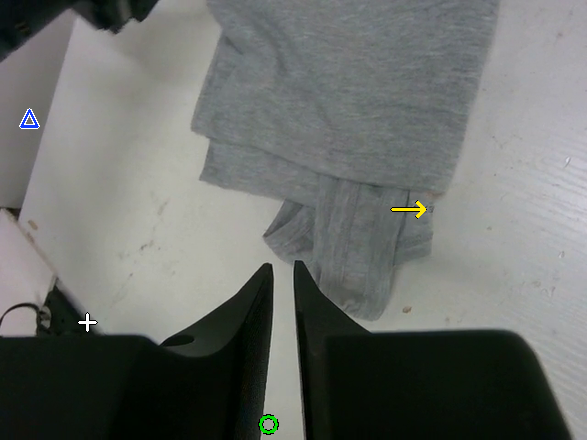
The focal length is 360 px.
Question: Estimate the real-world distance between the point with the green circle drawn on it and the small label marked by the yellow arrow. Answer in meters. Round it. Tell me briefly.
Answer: 0.20 m or so.

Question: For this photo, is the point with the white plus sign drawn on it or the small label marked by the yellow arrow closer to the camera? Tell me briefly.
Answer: The small label marked by the yellow arrow, it seems.

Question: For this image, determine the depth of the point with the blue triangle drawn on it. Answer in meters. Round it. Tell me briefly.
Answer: 0.53 m, roughly.

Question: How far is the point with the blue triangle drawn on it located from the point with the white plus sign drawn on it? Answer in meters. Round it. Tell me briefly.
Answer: About 0.33 m.

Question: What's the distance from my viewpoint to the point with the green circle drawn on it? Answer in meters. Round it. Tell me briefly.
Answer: Depth: 0.28 m.

